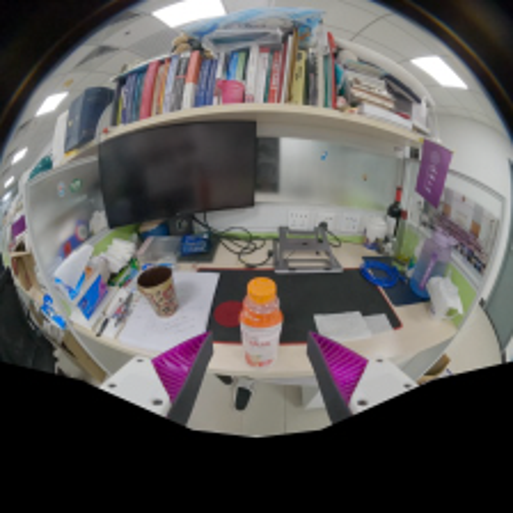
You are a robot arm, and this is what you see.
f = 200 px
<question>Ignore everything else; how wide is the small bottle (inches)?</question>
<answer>~2.4 inches.</answer>
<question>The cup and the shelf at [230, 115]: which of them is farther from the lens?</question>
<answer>The shelf.</answer>
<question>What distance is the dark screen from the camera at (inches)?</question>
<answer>~22.6 inches.</answer>
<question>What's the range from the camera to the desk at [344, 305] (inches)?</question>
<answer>~19.5 inches.</answer>
